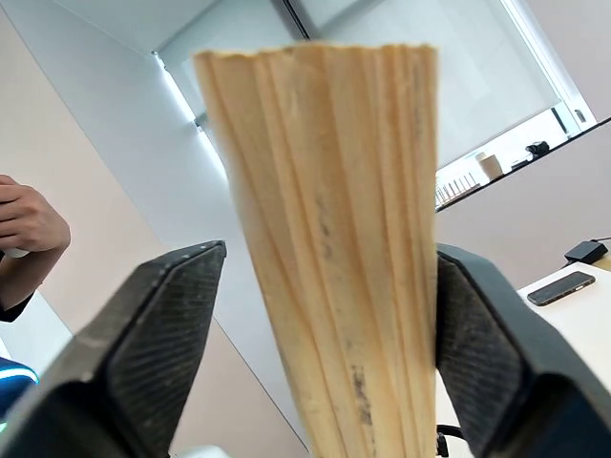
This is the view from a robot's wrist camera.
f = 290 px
3D distance between pixel (426,354) and pixel (393,258):
2.9 centimetres
distance from camera to pixel (393,258):
6.7 centimetres
depth to pixel (201,342):
8.2 centimetres
depth to pixel (426,354):
7.5 centimetres
